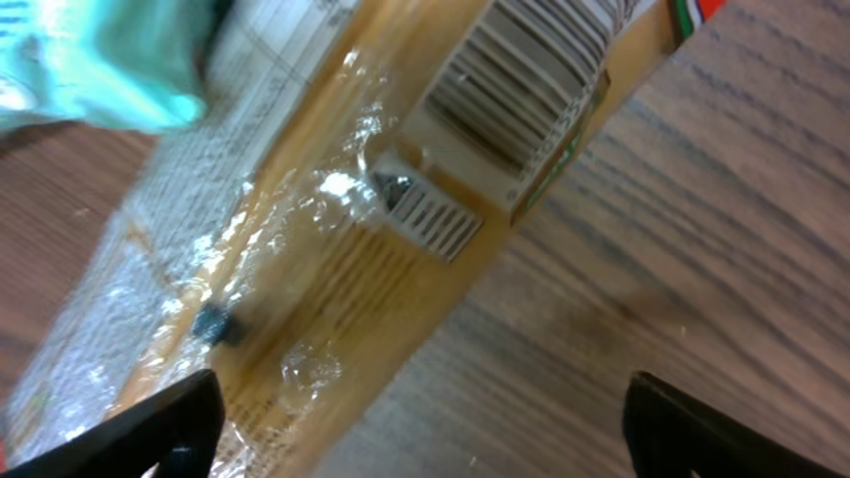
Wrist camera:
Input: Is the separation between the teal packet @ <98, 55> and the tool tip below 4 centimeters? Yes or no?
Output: no
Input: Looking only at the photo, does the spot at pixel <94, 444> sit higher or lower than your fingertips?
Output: lower
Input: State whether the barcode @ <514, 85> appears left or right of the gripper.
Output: right
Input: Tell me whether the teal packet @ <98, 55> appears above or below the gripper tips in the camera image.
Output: above
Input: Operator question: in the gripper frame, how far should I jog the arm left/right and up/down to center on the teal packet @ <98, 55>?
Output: left 5.6 centimeters, up 6.9 centimeters
